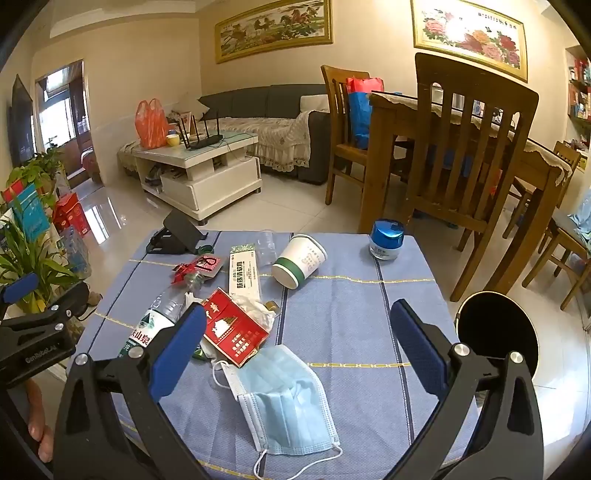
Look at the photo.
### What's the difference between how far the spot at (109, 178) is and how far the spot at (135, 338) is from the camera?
approx. 202.1 centimetres

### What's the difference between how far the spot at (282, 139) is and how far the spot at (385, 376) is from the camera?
approx. 141.5 centimetres

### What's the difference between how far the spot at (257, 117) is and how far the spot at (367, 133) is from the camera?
approx. 121.3 centimetres

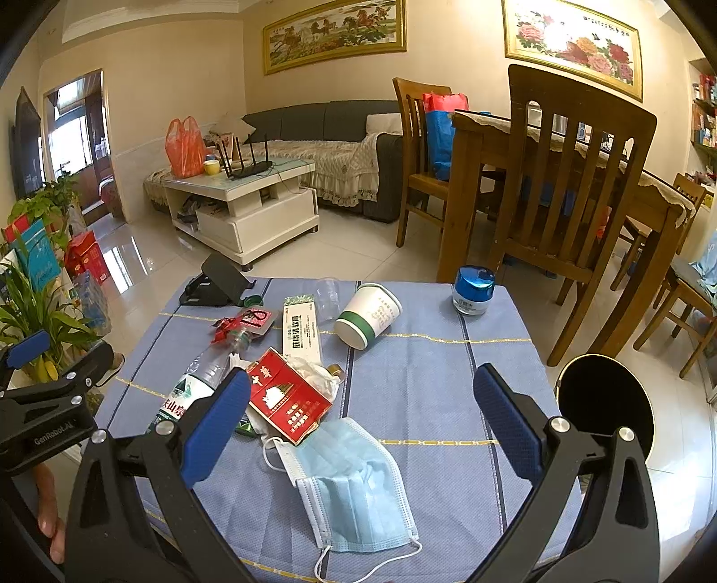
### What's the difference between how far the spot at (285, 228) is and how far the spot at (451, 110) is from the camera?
approx. 41.5 centimetres

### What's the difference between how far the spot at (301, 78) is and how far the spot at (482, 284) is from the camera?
approx. 193.1 centimetres

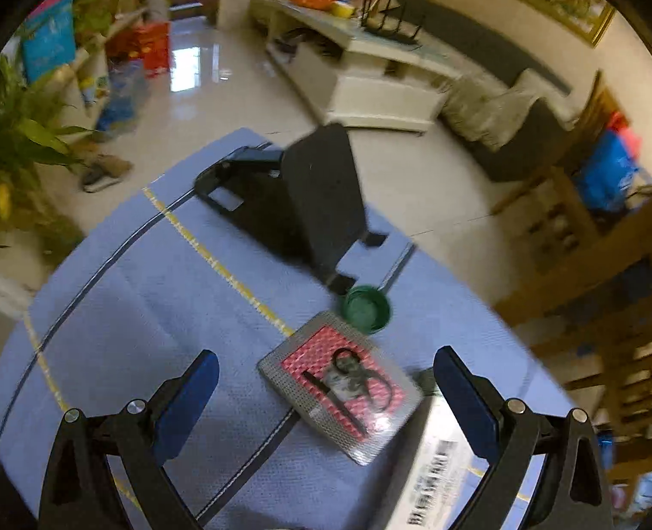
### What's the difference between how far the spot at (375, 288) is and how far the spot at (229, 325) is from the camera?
approx. 2.6 centimetres

